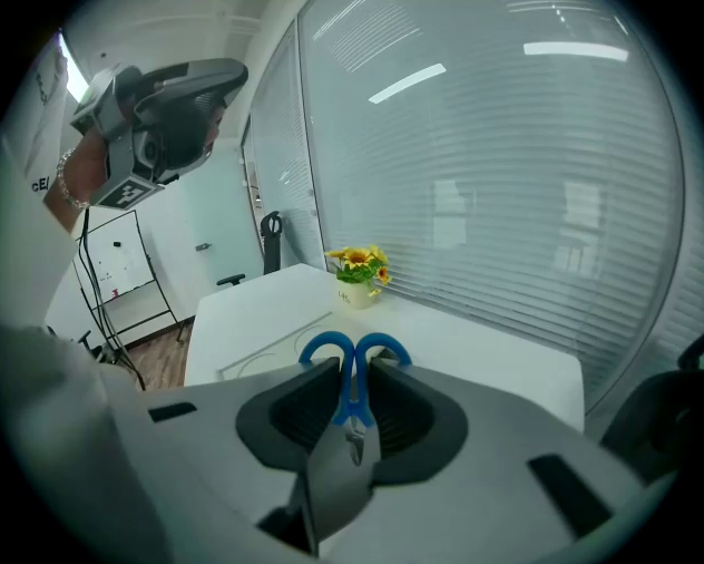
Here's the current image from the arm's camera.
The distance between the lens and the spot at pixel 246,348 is 35.2 cm.
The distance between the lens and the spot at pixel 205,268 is 181.9 cm.
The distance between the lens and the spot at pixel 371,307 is 45.1 cm.
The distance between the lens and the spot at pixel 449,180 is 29.6 cm.
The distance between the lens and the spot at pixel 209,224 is 171.8 cm.
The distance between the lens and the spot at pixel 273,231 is 105.1 cm.
